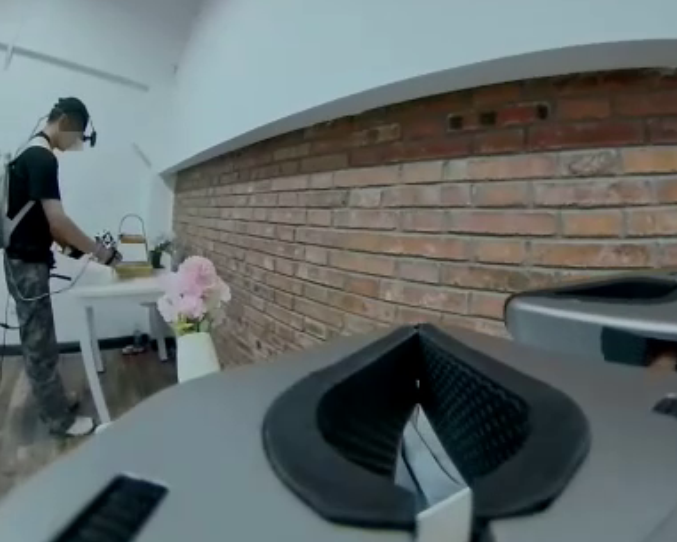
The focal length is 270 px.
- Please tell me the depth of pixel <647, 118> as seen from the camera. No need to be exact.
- ~22 centimetres.
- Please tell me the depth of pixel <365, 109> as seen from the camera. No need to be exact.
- ~61 centimetres.
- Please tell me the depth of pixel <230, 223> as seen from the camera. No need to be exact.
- ~133 centimetres.
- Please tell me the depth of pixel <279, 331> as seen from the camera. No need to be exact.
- ~107 centimetres.
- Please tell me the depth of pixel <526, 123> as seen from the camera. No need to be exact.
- ~39 centimetres.
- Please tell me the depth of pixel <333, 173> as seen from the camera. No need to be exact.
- ~79 centimetres.
